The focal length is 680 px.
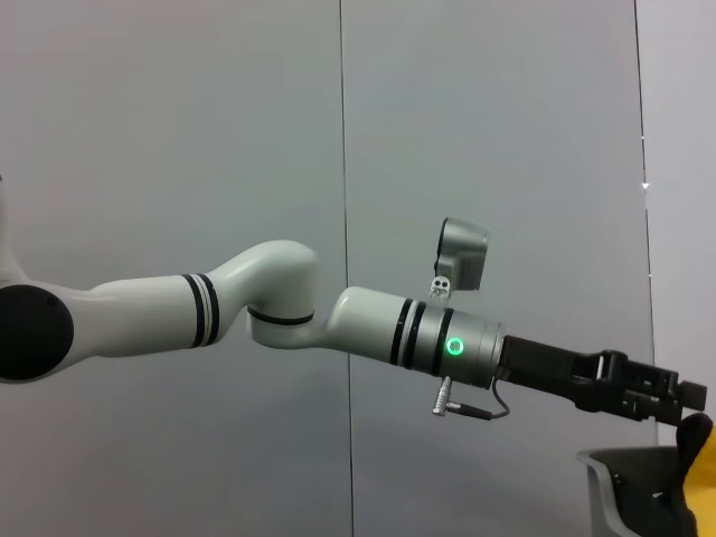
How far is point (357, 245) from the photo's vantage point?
0.784 m

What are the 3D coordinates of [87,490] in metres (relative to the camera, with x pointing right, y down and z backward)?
(-0.290, 0.231, -0.715)

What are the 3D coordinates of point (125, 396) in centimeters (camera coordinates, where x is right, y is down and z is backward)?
(-25.6, 13.5, -72.8)

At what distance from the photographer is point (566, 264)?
0.816 metres

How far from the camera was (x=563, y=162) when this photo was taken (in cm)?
82.4

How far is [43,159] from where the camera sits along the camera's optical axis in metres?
0.727

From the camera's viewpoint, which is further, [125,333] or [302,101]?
[302,101]

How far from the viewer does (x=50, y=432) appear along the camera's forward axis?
0.713 m

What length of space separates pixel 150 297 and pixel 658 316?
0.599 m

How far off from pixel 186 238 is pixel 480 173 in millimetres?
350

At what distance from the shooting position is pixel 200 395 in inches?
29.26

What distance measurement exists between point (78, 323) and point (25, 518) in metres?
0.376

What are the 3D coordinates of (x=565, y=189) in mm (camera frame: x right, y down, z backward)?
(242, -97, -822)

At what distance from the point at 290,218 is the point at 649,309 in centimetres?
44.4

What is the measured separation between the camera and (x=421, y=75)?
80.9 centimetres

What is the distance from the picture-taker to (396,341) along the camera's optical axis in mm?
557

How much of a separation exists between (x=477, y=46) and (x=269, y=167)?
29.2 cm

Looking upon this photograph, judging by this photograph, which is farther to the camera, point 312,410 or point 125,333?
point 312,410

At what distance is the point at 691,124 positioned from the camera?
776 millimetres

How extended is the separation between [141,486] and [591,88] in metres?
0.693
